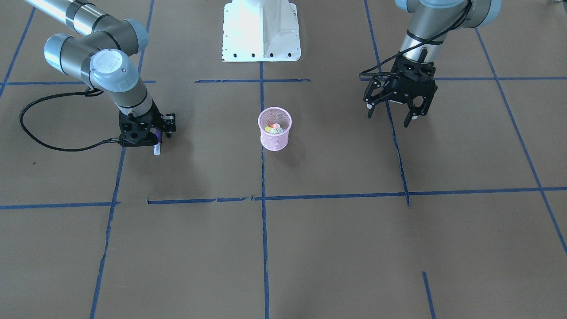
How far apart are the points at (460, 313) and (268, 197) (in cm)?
55.1
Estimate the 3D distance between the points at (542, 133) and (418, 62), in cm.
65.4
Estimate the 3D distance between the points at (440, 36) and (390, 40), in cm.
55.1
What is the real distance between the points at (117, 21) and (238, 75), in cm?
38.2
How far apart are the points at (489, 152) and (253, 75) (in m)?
0.771
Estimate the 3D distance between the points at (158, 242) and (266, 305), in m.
0.315
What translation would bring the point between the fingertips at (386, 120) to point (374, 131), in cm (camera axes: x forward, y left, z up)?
16.8, -1.8, -1.1
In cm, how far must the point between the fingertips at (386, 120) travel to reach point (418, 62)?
17.9
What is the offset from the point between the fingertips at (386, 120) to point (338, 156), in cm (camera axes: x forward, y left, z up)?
12.8, 10.0, -8.6
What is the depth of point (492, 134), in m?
0.958
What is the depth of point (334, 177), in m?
0.874
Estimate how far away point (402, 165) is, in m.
0.891
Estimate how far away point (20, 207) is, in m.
0.800
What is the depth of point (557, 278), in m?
0.782
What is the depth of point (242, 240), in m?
0.784
